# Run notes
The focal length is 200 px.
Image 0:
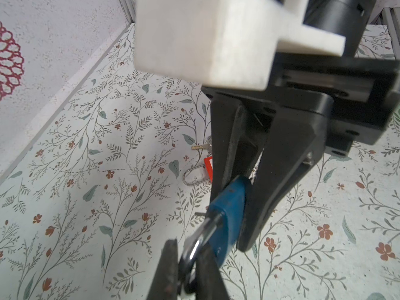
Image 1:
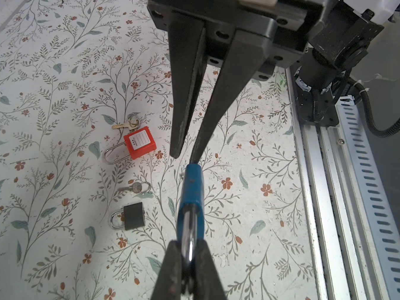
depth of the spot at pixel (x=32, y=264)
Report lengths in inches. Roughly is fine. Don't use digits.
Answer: ten inches
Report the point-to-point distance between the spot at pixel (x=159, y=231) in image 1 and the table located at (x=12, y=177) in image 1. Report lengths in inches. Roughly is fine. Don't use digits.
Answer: ten inches
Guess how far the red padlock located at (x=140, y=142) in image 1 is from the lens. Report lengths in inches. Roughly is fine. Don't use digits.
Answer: thirteen inches
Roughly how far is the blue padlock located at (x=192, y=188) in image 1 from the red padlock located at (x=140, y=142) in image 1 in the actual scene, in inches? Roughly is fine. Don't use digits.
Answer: ten inches
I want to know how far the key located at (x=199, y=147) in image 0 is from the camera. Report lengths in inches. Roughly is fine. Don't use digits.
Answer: fifteen inches
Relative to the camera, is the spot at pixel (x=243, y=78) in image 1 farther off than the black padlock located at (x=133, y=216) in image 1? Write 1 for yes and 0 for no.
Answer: 0
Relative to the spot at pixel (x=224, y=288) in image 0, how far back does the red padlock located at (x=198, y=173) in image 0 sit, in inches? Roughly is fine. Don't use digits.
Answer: eleven inches
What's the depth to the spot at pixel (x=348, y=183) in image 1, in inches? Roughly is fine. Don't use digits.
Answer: fourteen inches
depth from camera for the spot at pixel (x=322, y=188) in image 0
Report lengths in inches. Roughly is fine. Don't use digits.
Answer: twelve inches
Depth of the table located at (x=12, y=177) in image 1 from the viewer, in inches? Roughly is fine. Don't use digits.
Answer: twelve inches
